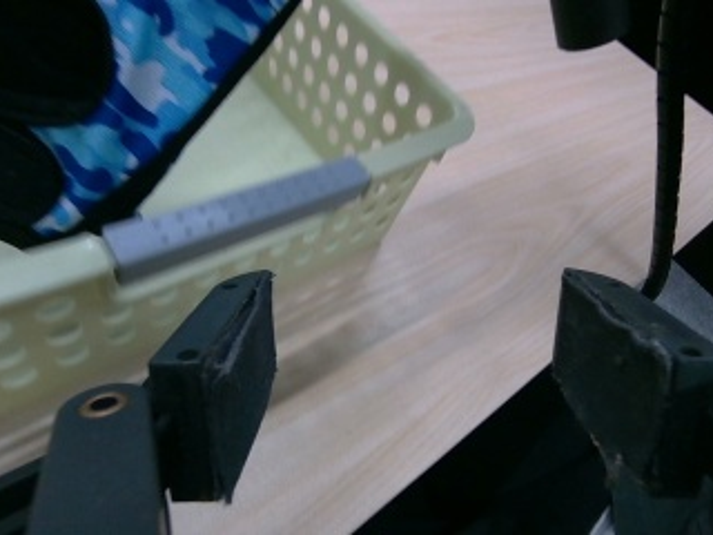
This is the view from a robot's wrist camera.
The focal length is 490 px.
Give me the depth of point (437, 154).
Somewhere near 17.6 cm.
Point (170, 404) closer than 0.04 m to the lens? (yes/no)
no
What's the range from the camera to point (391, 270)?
Estimated at 24.2 cm.
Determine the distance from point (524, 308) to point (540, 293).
My estimate is 1.9 cm.
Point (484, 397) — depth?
Close to 21.4 cm.
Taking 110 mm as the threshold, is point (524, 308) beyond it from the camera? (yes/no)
yes
